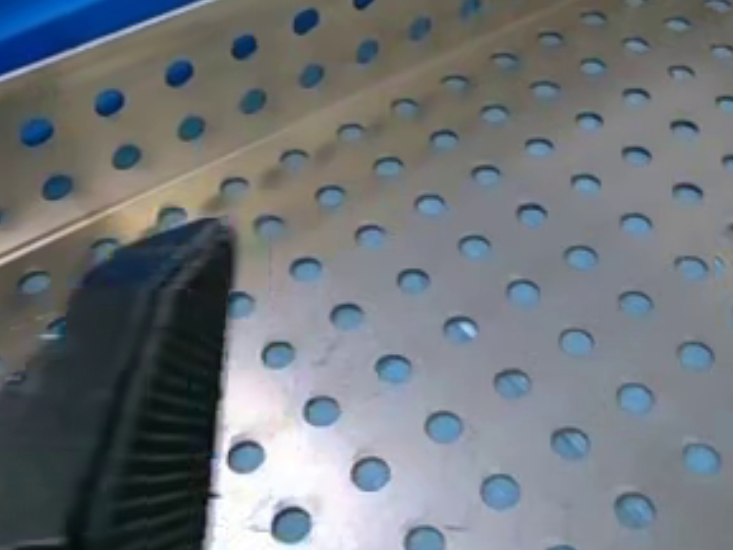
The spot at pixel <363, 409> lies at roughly eighteen centimetres from the camera.
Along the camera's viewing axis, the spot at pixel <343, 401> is eighteen centimetres out.
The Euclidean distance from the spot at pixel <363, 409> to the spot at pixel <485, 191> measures six centimetres.
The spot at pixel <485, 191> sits twenty-two centimetres from the camera.
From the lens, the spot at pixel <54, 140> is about twenty centimetres away.
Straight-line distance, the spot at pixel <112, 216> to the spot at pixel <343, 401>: seven centimetres.
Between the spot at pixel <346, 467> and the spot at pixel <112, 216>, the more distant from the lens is the spot at pixel <112, 216>.
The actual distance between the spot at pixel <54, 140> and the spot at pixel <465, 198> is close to nine centimetres.
